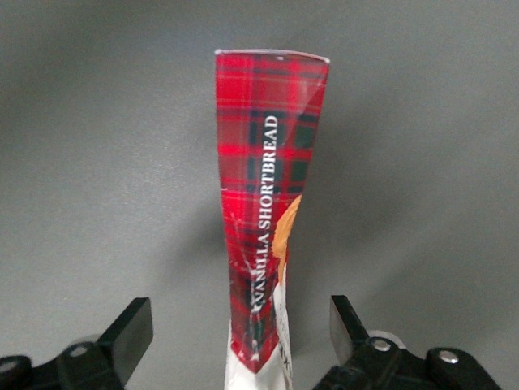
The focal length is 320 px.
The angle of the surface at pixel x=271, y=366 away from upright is 43 degrees.
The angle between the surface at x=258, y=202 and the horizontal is 8 degrees.
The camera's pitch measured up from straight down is 12 degrees.
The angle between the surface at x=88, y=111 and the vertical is 90 degrees.
